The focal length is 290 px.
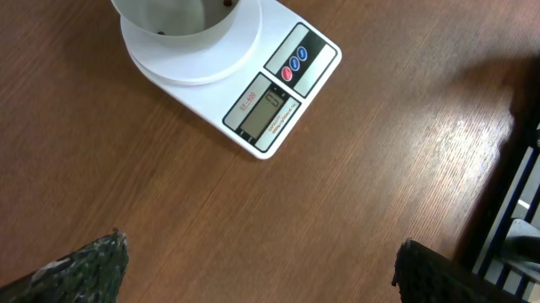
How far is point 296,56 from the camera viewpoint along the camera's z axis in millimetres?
310

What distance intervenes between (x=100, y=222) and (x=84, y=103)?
12.9 centimetres

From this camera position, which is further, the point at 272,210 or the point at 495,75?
the point at 495,75

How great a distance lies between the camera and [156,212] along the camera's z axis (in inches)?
11.55

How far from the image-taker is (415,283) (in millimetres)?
88

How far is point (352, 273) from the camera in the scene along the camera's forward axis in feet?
0.97

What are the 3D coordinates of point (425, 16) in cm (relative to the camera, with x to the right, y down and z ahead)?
(18.9, -16.5, 35.1)

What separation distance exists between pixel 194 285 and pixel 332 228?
0.493ft

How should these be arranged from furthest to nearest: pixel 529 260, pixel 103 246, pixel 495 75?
pixel 495 75, pixel 529 260, pixel 103 246

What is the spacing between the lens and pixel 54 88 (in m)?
0.31

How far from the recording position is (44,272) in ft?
0.22

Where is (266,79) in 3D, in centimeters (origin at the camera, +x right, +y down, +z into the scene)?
(-0.4, -7.5, 30.2)

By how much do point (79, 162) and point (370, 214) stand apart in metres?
0.31

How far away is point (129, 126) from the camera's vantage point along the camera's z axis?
30.7 cm

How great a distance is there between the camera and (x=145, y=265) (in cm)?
28.4

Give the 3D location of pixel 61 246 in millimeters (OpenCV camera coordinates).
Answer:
(-208, 95, 282)

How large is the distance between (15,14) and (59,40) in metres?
0.06

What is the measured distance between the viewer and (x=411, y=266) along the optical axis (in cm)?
9.1

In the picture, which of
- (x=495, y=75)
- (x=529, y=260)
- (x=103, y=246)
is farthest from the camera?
(x=495, y=75)

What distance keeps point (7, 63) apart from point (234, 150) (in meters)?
0.27

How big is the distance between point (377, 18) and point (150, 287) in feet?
1.28

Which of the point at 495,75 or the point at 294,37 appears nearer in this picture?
the point at 294,37
